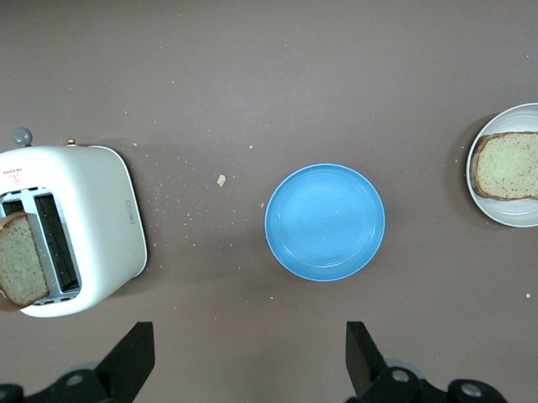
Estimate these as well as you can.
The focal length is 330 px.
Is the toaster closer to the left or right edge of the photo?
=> left
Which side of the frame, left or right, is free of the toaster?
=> right
